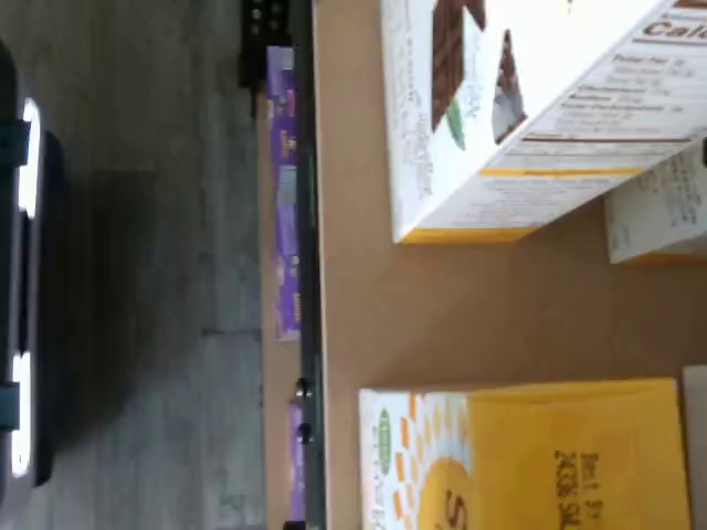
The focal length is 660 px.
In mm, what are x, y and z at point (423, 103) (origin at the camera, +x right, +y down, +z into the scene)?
(19, -56, 214)

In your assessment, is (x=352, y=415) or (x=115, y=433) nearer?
(x=352, y=415)

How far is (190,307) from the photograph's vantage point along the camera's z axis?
3.176 feet

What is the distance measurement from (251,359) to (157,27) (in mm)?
529

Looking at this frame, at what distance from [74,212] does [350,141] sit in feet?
2.633

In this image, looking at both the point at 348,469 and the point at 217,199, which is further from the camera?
the point at 217,199

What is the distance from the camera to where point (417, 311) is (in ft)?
0.867

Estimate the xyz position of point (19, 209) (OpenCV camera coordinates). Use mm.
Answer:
(-325, -64, 635)

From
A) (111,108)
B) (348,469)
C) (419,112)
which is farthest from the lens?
(111,108)

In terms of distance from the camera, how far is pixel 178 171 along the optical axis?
0.998 m

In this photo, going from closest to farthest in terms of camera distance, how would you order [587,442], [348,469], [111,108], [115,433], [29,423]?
[587,442], [348,469], [29,423], [115,433], [111,108]

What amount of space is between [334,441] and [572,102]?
16.1 cm

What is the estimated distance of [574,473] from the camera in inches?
4.90

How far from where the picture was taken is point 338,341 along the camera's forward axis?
25.8 centimetres

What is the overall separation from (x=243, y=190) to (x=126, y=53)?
0.271 meters

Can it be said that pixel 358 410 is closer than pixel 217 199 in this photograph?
Yes

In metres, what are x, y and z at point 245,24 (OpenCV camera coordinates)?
(-0.151, -0.325, 0.863)

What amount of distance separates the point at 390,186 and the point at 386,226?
0.67 inches

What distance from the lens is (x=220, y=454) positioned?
3.088 feet

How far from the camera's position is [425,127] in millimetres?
214

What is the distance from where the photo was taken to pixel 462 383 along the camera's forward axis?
0.262 m

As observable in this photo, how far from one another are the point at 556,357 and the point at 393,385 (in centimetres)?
6.8

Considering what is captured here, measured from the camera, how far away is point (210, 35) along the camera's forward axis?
41.04 inches
